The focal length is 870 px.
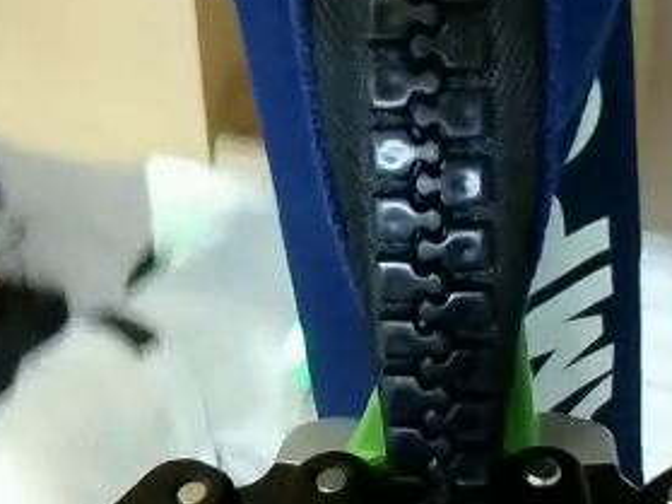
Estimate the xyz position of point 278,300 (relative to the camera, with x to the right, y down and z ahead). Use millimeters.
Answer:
(-41, 35, 624)

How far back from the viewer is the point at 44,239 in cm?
221.2

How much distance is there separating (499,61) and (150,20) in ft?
1.050

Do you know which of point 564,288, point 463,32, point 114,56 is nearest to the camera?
point 463,32

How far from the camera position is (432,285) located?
98 mm

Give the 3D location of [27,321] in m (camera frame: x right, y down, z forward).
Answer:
(-0.806, 0.194, 2.203)

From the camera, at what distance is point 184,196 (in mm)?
726

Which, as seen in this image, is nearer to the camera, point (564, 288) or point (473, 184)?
point (473, 184)

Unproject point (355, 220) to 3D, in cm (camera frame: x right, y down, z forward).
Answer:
(0.2, -0.4, 9.9)

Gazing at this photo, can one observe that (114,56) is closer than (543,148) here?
No

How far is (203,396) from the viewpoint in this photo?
0.558m

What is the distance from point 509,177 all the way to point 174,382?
472 millimetres

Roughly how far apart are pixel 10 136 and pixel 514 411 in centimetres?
42.3

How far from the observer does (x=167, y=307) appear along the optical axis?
22.87 inches

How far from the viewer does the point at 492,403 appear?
4.06 inches

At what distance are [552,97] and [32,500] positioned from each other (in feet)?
1.270

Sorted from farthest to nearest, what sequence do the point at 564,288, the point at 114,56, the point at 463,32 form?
the point at 114,56 → the point at 564,288 → the point at 463,32

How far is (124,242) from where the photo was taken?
206.9 centimetres

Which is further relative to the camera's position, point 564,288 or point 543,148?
point 564,288

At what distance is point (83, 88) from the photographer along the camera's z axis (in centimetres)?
42.2

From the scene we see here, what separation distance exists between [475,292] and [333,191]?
2.0 cm

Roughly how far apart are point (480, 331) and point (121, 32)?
1.110 ft

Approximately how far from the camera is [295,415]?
63.9 centimetres
